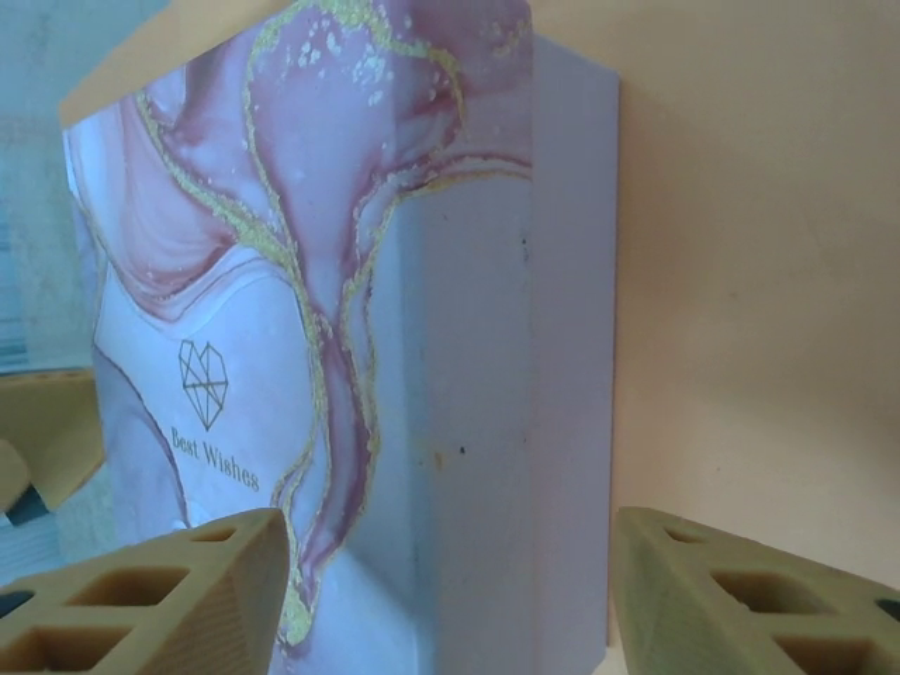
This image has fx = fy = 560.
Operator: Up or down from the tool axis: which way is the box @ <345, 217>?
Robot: up
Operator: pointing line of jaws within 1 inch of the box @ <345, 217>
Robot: no
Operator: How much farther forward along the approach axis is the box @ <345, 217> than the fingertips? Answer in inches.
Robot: 0.6
